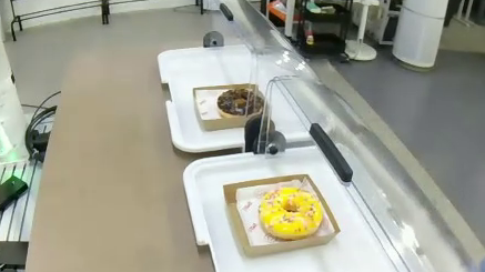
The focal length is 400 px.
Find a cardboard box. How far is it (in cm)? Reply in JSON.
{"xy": [212, 121], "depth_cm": 75.8}
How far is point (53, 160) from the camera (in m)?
0.707
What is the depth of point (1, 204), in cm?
80.1
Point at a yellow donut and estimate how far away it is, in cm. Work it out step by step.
Location: (289, 212)
Opposite edges: (259, 213), (322, 213)
Span in the image = 322 - 259 = 63 px
Physical span: about 9.2 cm
Depth = focal length * physical span / span in the image = 400 * 9.2 / 63 = 58.4 cm
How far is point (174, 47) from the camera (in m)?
1.091
